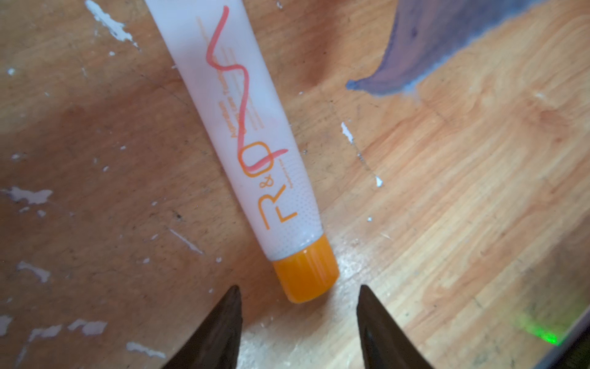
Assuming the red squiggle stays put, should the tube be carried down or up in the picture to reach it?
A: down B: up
A
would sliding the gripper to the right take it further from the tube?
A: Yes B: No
A
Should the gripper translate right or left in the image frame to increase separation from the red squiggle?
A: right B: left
A
